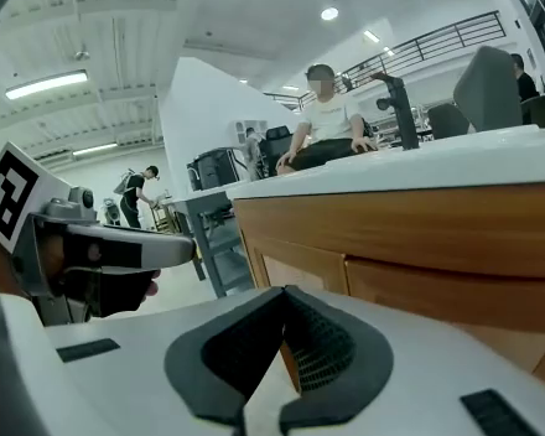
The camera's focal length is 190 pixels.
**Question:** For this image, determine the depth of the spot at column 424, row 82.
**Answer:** 3.23 m.

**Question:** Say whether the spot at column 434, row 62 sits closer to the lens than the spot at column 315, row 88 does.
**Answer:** No.

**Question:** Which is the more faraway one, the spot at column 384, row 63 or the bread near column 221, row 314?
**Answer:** I don't see the bread anywhere in the frame.

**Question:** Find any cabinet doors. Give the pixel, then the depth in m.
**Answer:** column 450, row 290, 0.12 m

